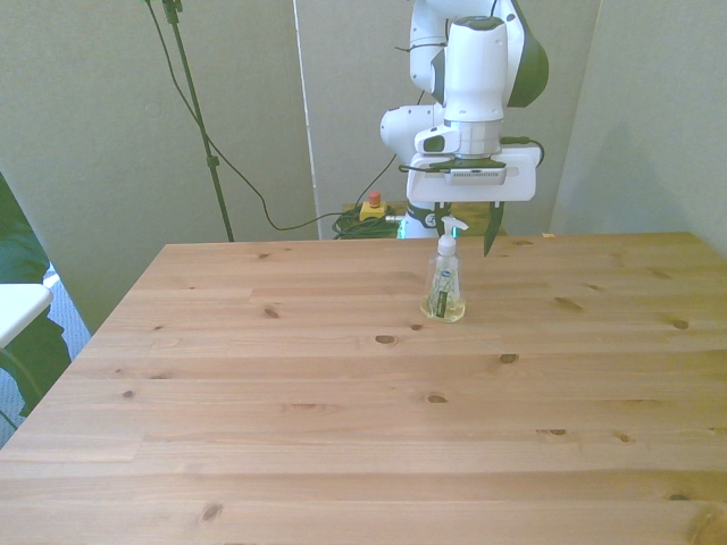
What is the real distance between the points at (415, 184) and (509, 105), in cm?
20.0
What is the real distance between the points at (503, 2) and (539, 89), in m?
0.173
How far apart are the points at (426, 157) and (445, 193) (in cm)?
6.7
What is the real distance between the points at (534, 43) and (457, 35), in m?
0.159
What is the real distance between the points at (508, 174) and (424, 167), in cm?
12.8
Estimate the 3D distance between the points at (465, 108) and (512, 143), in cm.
10.0
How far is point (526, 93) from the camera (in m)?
0.685
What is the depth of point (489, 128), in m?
0.627
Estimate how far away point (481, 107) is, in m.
0.615
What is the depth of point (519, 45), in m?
0.674
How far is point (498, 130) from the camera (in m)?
0.637
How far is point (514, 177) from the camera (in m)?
0.676
